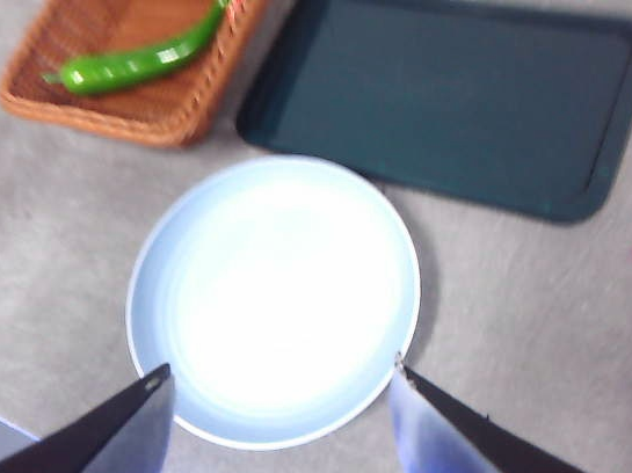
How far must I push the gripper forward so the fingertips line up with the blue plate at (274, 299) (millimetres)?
219 millimetres.
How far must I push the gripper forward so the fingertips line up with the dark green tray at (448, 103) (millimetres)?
280 millimetres or so.
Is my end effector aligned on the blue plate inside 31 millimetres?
no
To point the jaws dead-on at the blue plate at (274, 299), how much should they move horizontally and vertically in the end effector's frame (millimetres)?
Aligning the claw with the blue plate at (274, 299) in gripper coordinates takes 5 millimetres left and 75 millimetres down.
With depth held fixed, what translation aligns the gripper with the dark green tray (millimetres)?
119 millimetres right and 52 millimetres up to line up with the dark green tray.
